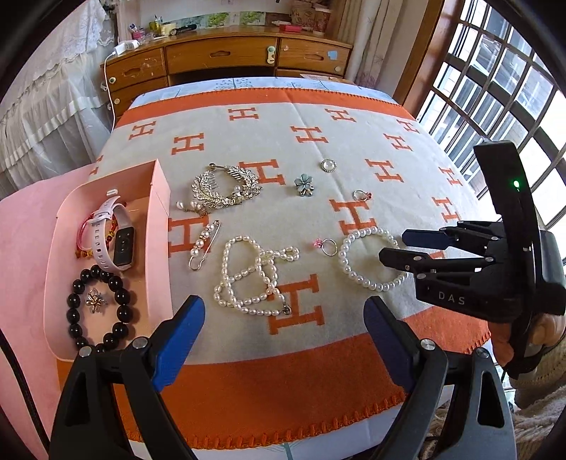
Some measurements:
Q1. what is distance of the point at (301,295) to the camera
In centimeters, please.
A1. 17.9 cm.

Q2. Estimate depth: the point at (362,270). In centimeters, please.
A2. It's about 19.5 cm away.

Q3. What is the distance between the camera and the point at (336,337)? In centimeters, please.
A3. Its depth is about 16.4 cm.

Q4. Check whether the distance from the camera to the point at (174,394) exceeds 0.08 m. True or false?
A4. True

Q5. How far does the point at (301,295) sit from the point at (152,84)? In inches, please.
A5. Estimated: 43.3 in.

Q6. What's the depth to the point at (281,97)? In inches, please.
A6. That's 13.7 in.

